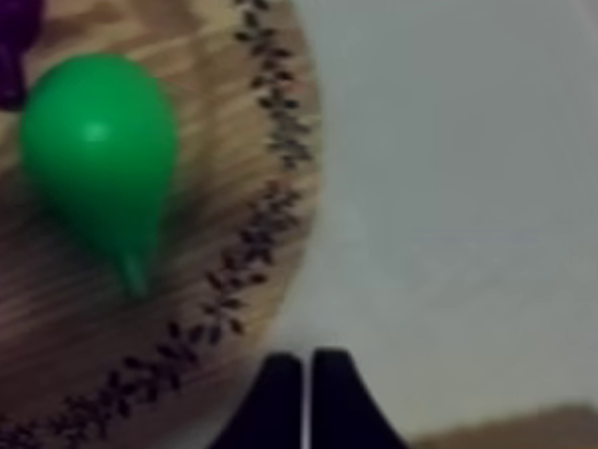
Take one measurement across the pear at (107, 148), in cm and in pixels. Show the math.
Physical size ≈ 6.8 cm
Edge pixels: (43, 78), (165, 211)
Size in the image = √((165 − 43)² + (211 − 78)²) = 180 px
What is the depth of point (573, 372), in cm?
40.1
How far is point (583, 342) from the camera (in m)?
0.407
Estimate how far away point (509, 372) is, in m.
0.383
